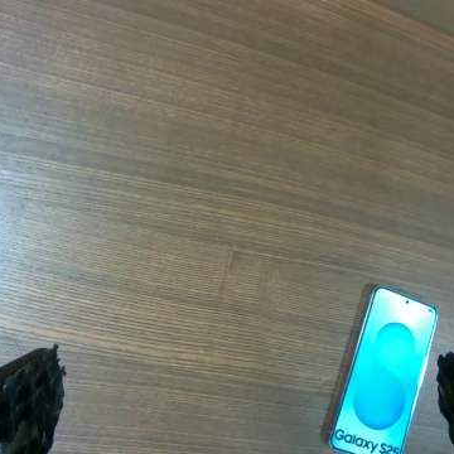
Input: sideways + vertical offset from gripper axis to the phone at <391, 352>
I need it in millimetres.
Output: Move 119 millimetres to the right and 190 millimetres down.
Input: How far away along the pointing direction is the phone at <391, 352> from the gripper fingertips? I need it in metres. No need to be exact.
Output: I'd say 0.21 metres.
